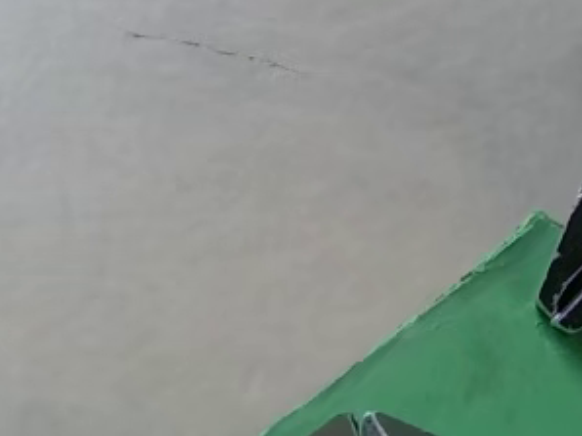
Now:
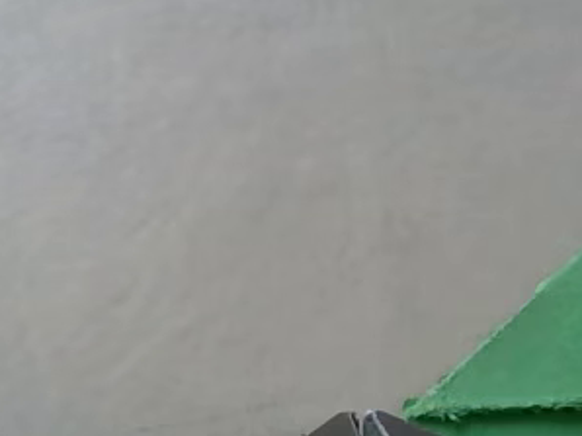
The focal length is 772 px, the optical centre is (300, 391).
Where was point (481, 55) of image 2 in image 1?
[168, 235]
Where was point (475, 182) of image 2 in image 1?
[131, 381]
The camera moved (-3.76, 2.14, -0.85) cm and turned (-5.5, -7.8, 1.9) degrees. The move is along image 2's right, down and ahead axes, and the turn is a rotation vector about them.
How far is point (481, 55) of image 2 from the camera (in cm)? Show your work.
Match in image 1: (168, 235)
Lens distortion: small
With the camera's turn undone = (168, 235) rotated by (5.5, 7.8, -1.9) degrees = (266, 162)
Shift in x = 266 - 481 = -215 px
Pixels from centre = 266 - 300 = -34 px
Depth = (focal length * move right - pixels from centre * move ahead) / shift = (772 * (-3.76) - (-34) * (-0.85)) / (-215) = (-2902.72 - 28.9) / (-215) = -2931.62 / (-215) = 13.6 cm
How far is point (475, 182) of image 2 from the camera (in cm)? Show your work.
Match in image 1: (131, 381)
Lens distortion: small
With the camera's turn undone = (131, 381) rotated by (5.5, 7.8, -1.9) degrees = (237, 311)
Shift in x = 237 - 475 = -238 px
Pixels from centre = 237 - 300 = -63 px
Depth = (focal length * move right - pixels from centre * move ahead) / shift = (772 * (-3.76) - (-63) * (-0.85)) / (-238) = (-2902.72 - 53.55) / (-238) = -2956.27 / (-238) = 12.4 cm
